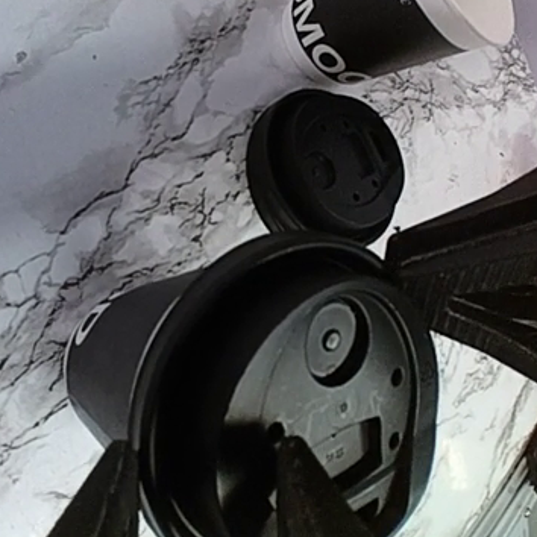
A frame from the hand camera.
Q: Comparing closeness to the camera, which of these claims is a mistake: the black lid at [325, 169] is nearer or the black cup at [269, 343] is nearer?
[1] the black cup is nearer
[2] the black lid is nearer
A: [2] the black lid is nearer
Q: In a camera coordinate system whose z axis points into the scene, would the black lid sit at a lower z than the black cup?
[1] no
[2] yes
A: [1] no
